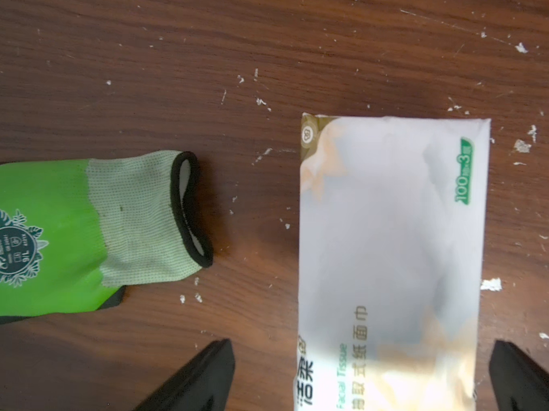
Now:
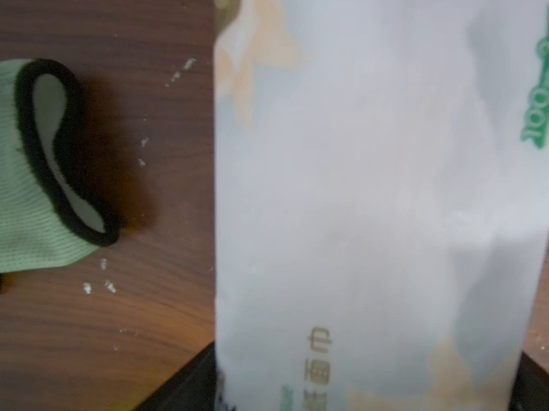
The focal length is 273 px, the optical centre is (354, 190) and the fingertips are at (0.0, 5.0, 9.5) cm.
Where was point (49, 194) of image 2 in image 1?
[181, 232]
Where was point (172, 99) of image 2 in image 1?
[255, 172]
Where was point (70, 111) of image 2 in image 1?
[191, 180]
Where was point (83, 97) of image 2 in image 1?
[199, 171]
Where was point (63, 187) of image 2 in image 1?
[188, 228]
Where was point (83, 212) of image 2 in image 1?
[196, 244]
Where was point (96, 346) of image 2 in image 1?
[182, 343]
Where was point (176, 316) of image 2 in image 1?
[242, 320]
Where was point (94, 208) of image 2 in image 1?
[199, 242]
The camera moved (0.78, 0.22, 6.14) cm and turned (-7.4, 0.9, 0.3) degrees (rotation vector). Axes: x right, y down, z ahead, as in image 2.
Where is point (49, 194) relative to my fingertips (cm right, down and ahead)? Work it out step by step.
In image 1: (181, 232)
Lens distortion: small
Without the rotation = (181, 232) rotated by (7.4, -0.9, -0.3) degrees = (177, 198)
Shift in x = 177 - 49 = 128 px
Pixels from centre = 177 - 354 = -177 px
Depth = (focal length * move right - pixels from centre * move ahead) / shift = (273 * 0.78 - (-177) * 6.14) / 128 = (212.94 - (-1086.78)) / 128 = 1299.72 / 128 = 10.2 cm
Right of the camera = (x - centre x) * depth / focal length = (49 - 354) * 10.2 / 273 = -11.4 cm
Down from the camera = (y - centre y) * depth / focal length = (194 - 190) * 10.2 / 273 = 0.1 cm
From the fingertips = (right, down, depth) - fingertips = (-11.4, 0.1, 10.2) - (0.0, 5.0, 9.5) = (-11.4, -4.9, 0.7) cm
Would closing now pinch that exact spot? no
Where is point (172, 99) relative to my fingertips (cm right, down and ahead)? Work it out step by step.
In image 1: (255, 172)
Lens distortion: small
Without the rotation = (255, 172) rotated by (7.4, -0.9, -0.3) degrees = (248, 136)
Shift in x = 248 - 172 = 76 px
Pixels from centre = 248 - 354 = -106 px
Depth = (focal length * move right - pixels from centre * move ahead) / shift = (273 * 0.78 - (-106) * 6.14) / 76 = (212.94 - (-650.84)) / 76 = 863.78 / 76 = 11.4 cm
Right of the camera ≈ -7.7 cm
Down from the camera ≈ -3.6 cm
From the fingertips = (right, down, depth) - fingertips = (-7.7, -3.6, 11.4) - (0.0, 5.0, 9.5) = (-7.7, -8.6, 1.9) cm
Would closing now pinch that exact spot? no
